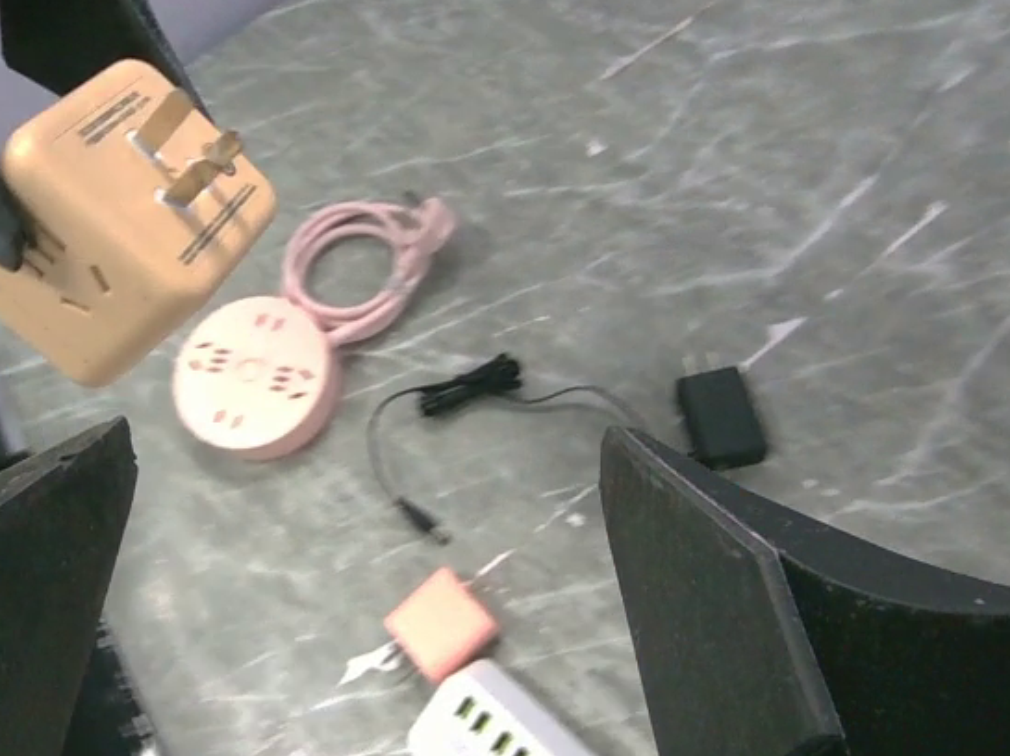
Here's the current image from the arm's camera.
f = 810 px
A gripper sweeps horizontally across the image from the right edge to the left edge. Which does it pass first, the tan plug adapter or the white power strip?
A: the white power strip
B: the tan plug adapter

A

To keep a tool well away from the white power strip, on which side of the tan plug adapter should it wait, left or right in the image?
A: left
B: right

A

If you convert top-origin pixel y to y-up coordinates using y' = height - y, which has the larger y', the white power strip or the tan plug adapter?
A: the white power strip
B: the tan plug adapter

B

